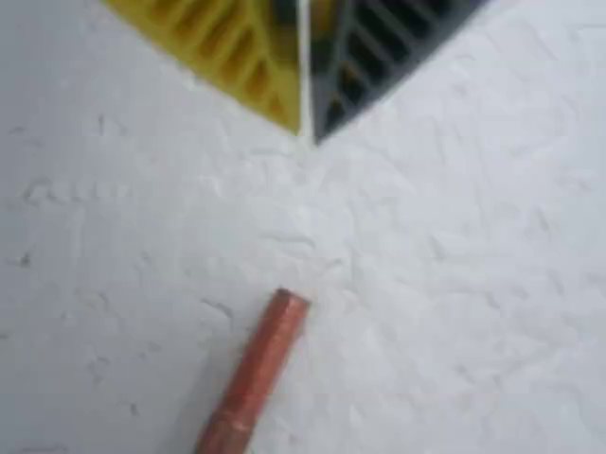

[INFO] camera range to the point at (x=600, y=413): 189 mm
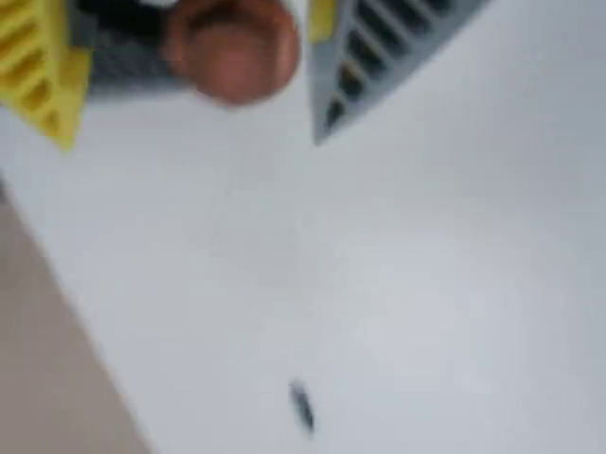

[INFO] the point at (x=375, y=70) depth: 87 mm
